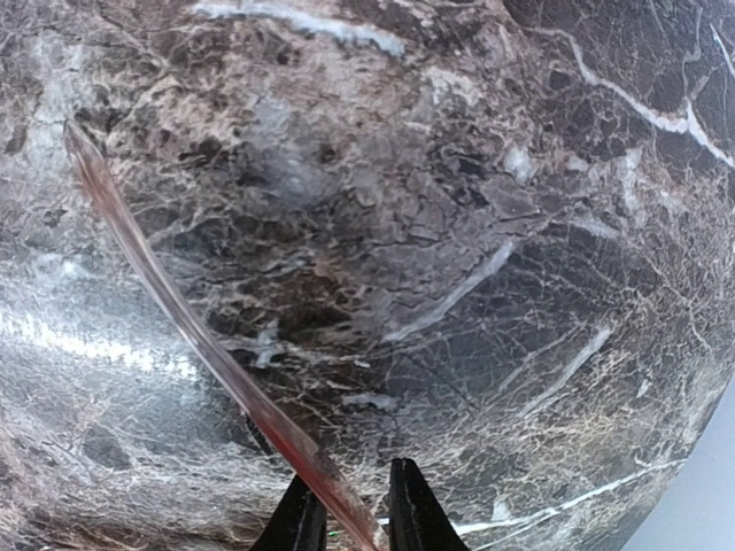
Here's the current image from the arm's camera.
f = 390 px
Q: Which one's nearer, the sunglasses at x=195, y=344 or the spot at pixel x=618, y=328? Answer in a sentence.
A: The sunglasses at x=195, y=344 are closer.
Q: Camera-to-spot at pixel x=440, y=186 range? Answer in a sentence.
A: The depth is 8.8 cm.
Q: Tell me the distance from the viewpoint to the spot at pixel x=167, y=478. Tell me briefly.
A: Roughly 9.9 cm from the viewpoint.
Q: Based on this photo, what's the distance between the sunglasses at x=195, y=344 and the spot at pixel x=18, y=196? Tell me briefly.
A: Best guess: 5.9 cm.
Q: At what distance from the camera does the spot at pixel x=182, y=460 appear? Answer in a sentence.
A: It's about 9.8 cm away.
Q: need distance the spot at pixel x=182, y=460 to the spot at pixel x=440, y=186
Answer in a sentence.
A: I get 10.2 cm.
Q: From this vantage point, how far off is the spot at pixel x=414, y=165? Tell me briefly.
A: 8.5 cm or so.
